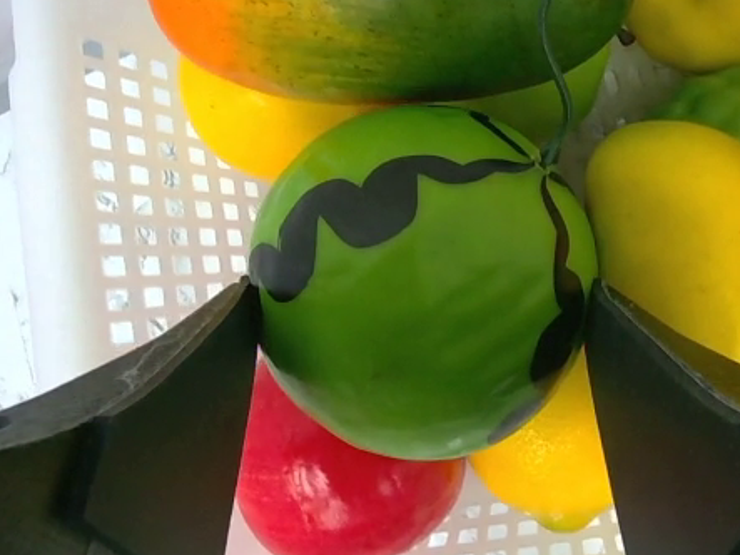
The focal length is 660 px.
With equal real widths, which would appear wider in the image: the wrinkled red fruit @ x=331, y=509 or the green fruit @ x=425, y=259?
the green fruit

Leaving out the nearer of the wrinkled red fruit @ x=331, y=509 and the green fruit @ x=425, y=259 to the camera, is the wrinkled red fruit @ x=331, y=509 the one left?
yes

